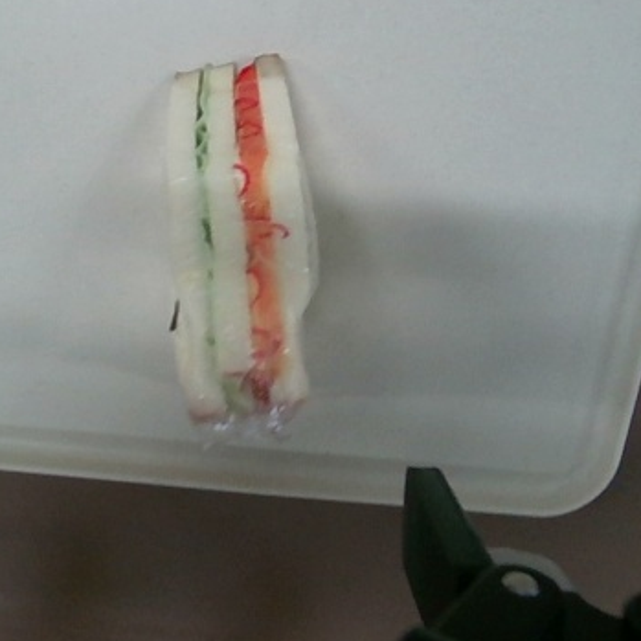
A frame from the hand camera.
Input: how much do we translate the arm in the plane at right angles to the fingers to target the sandwich at column 239, row 239
I need it in cm. Roughly is fine. Answer in JSON. Count right and up as positive.
Output: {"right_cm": 1, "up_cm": 4}
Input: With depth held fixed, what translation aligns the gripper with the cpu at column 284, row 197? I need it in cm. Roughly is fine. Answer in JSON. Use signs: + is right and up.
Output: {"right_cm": null, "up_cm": null}
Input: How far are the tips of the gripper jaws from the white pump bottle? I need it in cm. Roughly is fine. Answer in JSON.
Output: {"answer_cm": null}
